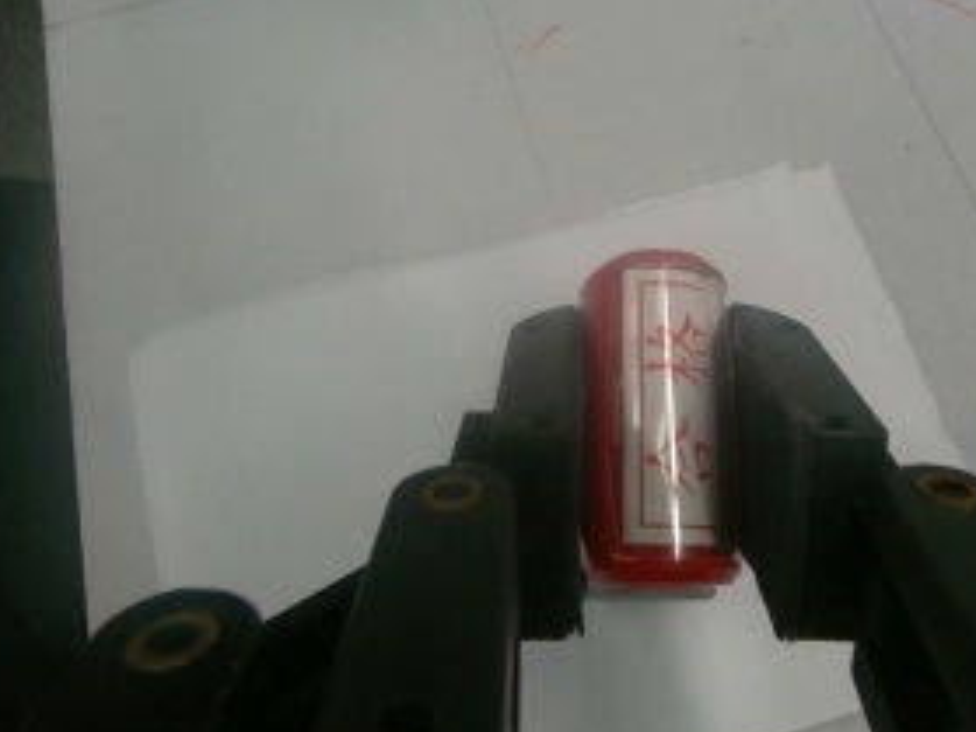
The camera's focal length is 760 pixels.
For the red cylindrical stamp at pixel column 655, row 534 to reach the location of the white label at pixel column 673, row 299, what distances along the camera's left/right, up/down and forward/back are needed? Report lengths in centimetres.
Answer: 0 cm right / 3 cm up / 1 cm forward.
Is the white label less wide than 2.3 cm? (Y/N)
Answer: Y.
